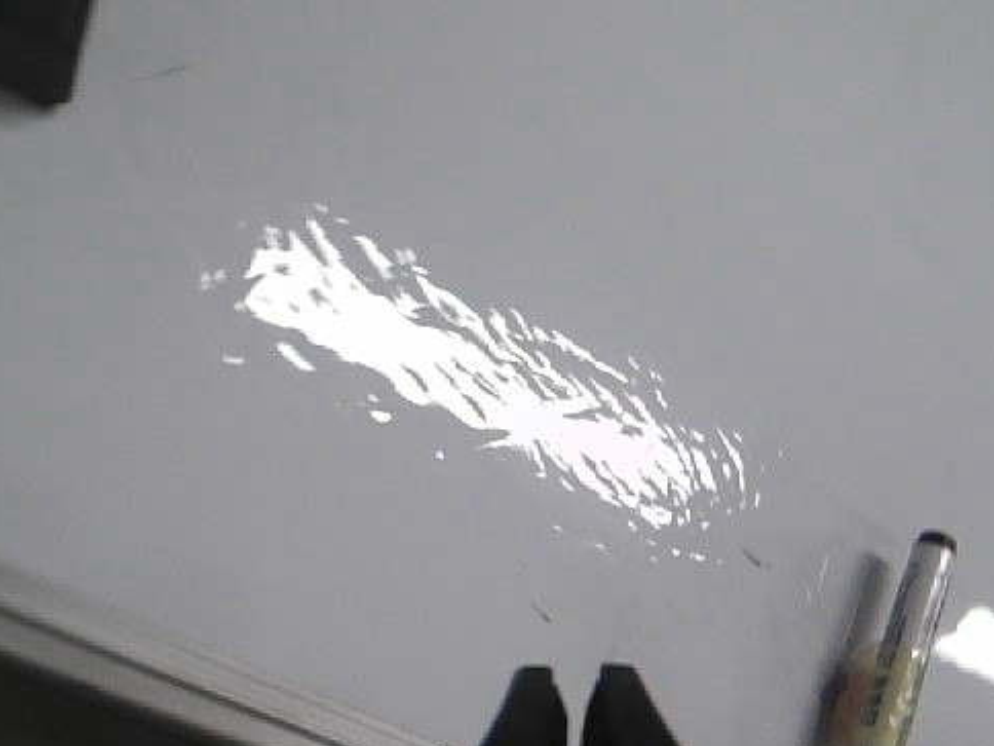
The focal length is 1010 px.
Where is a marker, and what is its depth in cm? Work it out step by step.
Pixel: (888, 714)
Edges: (864, 703), (913, 717)
Apparent span = √((913 − 864)² + (717 − 703)²) = 51 px
Physical span ≈ 1.8 cm
Depth = focal length × physical span / apparent span = 1010 × 1.8 / 51 = 35.6 cm
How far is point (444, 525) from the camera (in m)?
0.30
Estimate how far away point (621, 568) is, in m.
0.33
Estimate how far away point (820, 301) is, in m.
0.41
